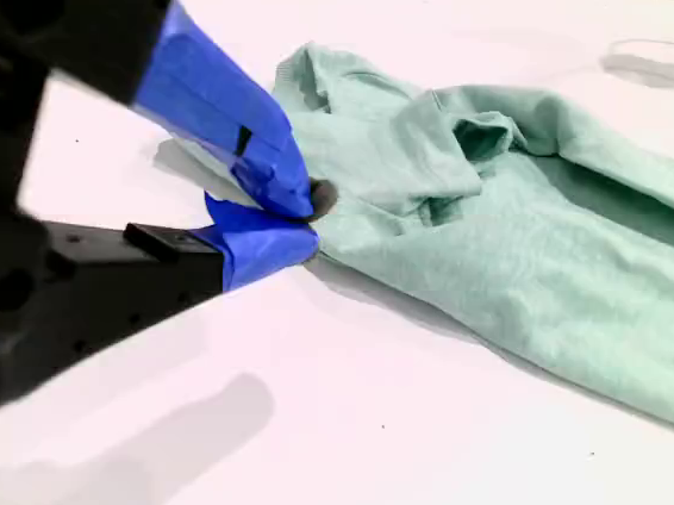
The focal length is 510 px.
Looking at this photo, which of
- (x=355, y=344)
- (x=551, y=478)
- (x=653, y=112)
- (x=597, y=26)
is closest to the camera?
(x=551, y=478)

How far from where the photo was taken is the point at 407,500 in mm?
124

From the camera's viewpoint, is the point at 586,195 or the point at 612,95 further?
the point at 612,95

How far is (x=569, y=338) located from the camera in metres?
0.159

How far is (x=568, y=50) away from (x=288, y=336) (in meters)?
0.350

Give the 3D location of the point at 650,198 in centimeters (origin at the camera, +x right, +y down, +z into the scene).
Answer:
(13.0, -2.5, 20.9)

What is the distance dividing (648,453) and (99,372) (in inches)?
5.94

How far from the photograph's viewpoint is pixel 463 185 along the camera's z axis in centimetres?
20.4

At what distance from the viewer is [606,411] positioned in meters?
0.141

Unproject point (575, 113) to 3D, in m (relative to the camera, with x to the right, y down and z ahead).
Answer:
(0.106, -0.068, 0.223)

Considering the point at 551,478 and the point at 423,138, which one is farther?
the point at 423,138

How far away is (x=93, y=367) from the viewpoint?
15.7 centimetres

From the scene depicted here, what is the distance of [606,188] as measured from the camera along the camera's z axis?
0.216m

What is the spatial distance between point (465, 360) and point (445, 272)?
32 mm

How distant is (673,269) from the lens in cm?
17.9

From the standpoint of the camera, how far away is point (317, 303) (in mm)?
176

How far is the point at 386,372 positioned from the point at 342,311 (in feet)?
0.096

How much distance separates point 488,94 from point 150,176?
16.3 cm

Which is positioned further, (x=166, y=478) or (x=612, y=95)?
(x=612, y=95)

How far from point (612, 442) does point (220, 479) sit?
100 mm

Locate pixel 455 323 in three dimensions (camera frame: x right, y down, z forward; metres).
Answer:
(0.039, 0.026, 0.169)

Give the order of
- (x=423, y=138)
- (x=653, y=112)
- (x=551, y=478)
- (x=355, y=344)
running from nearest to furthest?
(x=551, y=478)
(x=355, y=344)
(x=423, y=138)
(x=653, y=112)

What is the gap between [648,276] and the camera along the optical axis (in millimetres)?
178
